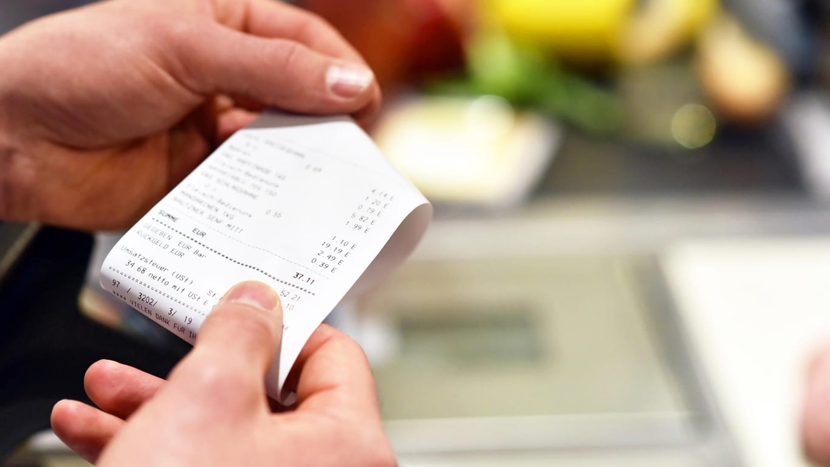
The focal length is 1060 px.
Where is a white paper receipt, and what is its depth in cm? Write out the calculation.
Location: (270, 229)
Edges: (104, 287), (408, 182)
Size in the image = √((408 - 104)² + (287 - 182)²) = 322 px
Real size ≈ 9.5 cm
Distance from the camera = focal length × real size / size in the image = 1060 × 9.5 / 322 = 31.3 cm
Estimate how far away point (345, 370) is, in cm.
29.7
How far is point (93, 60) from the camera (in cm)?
35.8
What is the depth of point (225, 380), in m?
0.262
